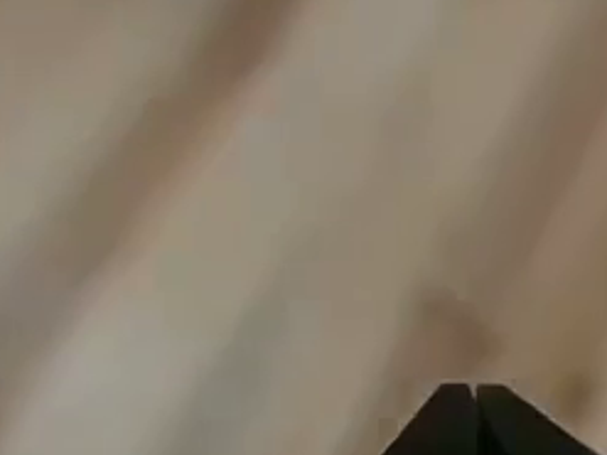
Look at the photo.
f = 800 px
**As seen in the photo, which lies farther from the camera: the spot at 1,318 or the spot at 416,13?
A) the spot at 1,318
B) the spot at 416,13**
B) the spot at 416,13

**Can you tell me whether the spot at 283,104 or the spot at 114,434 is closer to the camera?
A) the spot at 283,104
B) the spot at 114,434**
B) the spot at 114,434

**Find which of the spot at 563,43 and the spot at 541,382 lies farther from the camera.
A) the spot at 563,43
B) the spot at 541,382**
A) the spot at 563,43

